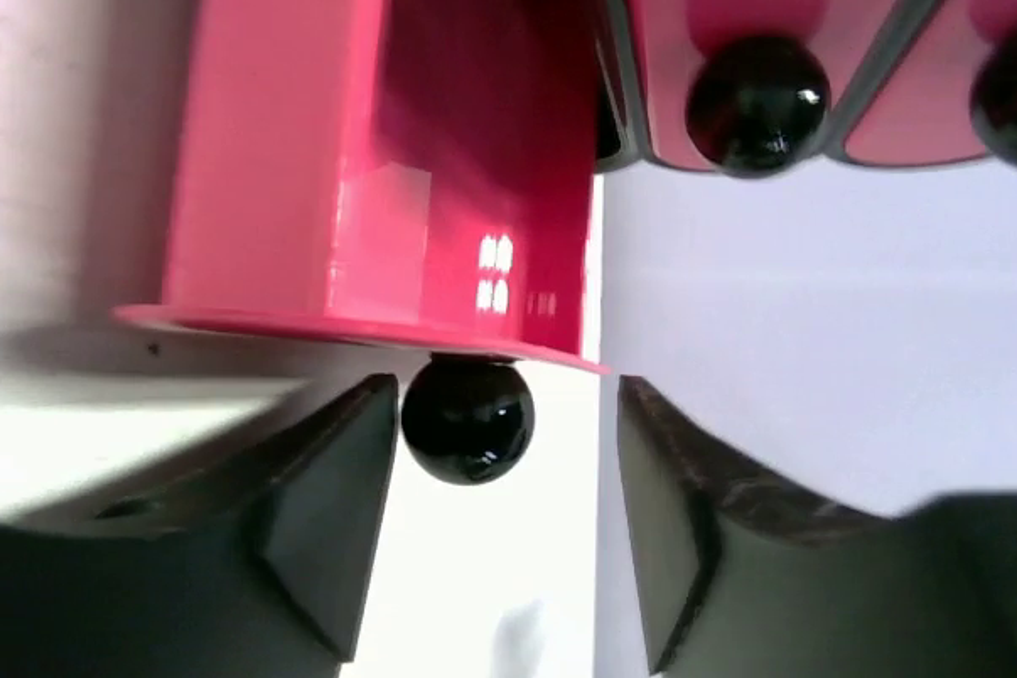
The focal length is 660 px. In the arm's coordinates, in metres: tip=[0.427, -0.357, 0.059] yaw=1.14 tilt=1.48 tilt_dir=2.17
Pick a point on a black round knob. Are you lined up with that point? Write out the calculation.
Black round knob: pixel (759, 96)
Spot straight below the gripper: (503, 387)
Gap right in the picture ≈ -0.011 m (as if seen from straight overhead; perspective puts the point's pixel right of the landing spot)
Gap up in the picture ≈ 0.059 m
Picture right, in the arm's axes = (cos(yaw), sin(yaw)) = (cos(1.14), sin(1.14)) = (0.418, 0.909)
Picture up, in the arm's axes = (-sin(yaw), cos(yaw)) = (-0.909, 0.418)
Move = gap right × picture right + gap up × picture up = -0.011 × (0.418, 0.909) + 0.059 × (-0.909, 0.418) = (-0.058, 0.015) m
Target = tip + move = (0.427, -0.357) + (-0.058, 0.015) = (0.369, -0.342) m
Length of the move = √((-0.058)² + 0.015²) = 0.060 m
Lined up (within 0.02 m)? 0.060 ≥ 0.02, so no
